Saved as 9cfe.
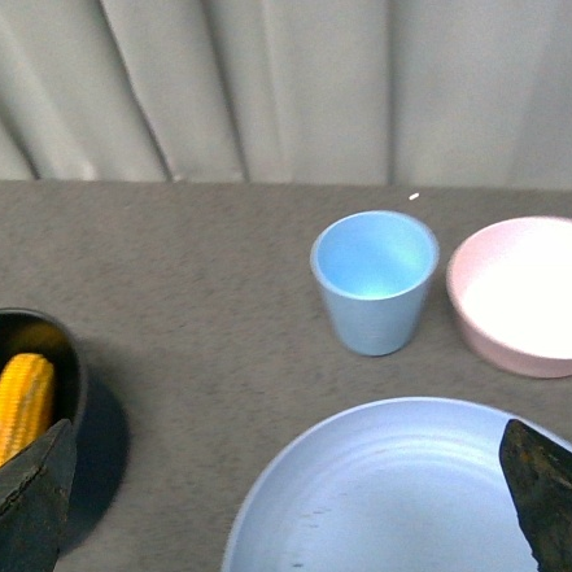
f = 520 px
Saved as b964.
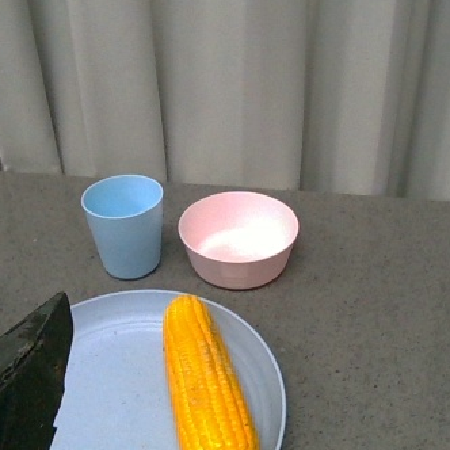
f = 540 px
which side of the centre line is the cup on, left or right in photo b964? left
